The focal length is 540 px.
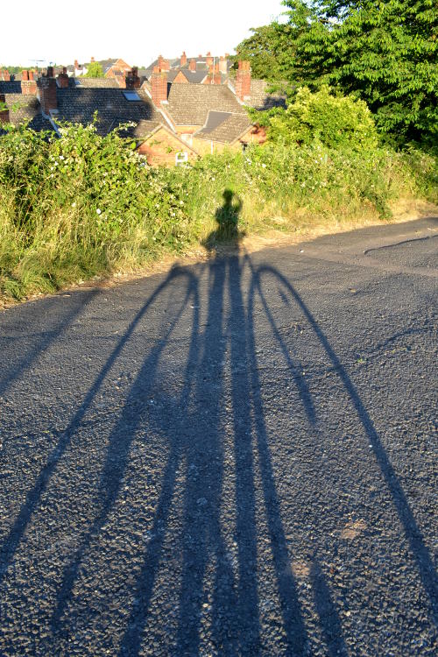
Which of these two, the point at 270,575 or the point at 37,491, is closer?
the point at 270,575

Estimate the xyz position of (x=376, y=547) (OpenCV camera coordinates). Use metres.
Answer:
(0.76, 1.06, 2.61)

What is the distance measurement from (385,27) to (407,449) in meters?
15.7

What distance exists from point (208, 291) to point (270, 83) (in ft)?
50.5

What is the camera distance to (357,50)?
1606 centimetres

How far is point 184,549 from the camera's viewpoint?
8.41ft

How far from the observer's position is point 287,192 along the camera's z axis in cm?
1166

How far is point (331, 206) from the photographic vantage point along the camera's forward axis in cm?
1215

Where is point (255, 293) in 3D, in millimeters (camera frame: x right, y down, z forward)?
(447, -437, 6656)

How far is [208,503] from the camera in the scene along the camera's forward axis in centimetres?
287

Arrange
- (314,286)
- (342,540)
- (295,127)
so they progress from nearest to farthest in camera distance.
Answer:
(342,540) < (314,286) < (295,127)

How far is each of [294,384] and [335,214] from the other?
8571 mm

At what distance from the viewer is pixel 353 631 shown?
217cm

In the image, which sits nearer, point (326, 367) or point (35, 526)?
point (35, 526)

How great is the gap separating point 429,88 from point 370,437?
14468 millimetres

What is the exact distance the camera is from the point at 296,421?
3689 millimetres

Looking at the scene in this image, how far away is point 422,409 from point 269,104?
31950mm

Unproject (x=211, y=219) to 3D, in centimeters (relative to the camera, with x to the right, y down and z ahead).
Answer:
(-13, -192, 954)

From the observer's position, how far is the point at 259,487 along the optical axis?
301cm

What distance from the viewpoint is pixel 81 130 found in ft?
26.1

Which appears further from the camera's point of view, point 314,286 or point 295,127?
point 295,127

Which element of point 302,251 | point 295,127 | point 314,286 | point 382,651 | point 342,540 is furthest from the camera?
point 295,127

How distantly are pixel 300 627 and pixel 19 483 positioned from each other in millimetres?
1691
